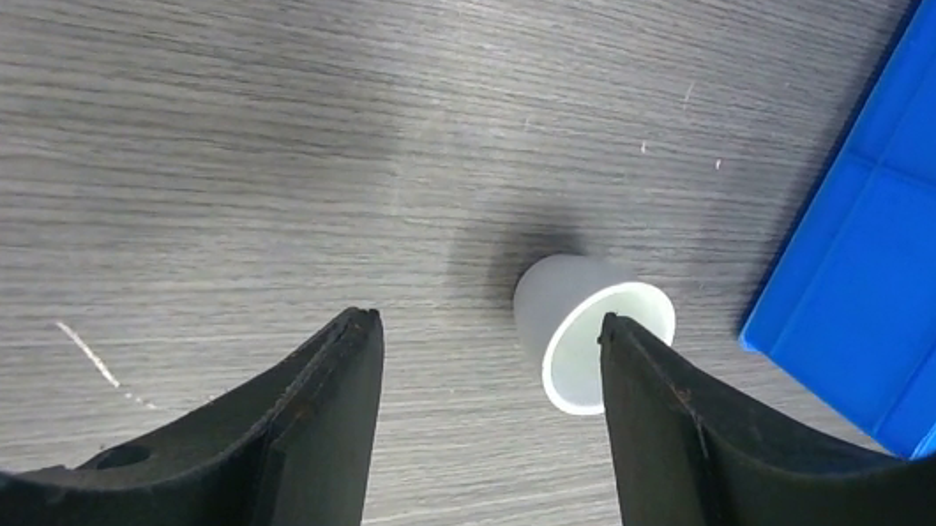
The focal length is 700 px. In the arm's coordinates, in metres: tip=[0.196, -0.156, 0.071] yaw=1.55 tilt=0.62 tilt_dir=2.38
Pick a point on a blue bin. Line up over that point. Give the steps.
Blue bin: pixel (913, 300)
Spot straight below the gripper: (398, 225)
Error right in the picture ~ 0.158 m
Error up in the picture ~ -0.034 m
Picture right, in the arm's axes = (cos(yaw), sin(yaw)) = (cos(1.55), sin(1.55)) = (0.021, 1.000)
Picture up, in the arm's axes = (-sin(yaw), cos(yaw)) = (-1.000, 0.021)
Move = error right * picture right + error up * picture up = 0.158 * (0.021, 1.000) + (-0.034) * (-1.000, 0.021) = (0.037, 0.157) m
Goal = tip + move = (0.196, -0.156) + (0.037, 0.157) = (0.233, 0.001) m
Distance to move = sqrt(0.037**2 + 0.157**2) = 0.161 m
Lined up to begin with (within 0.02 m)? 0.161 >= 0.02, so no
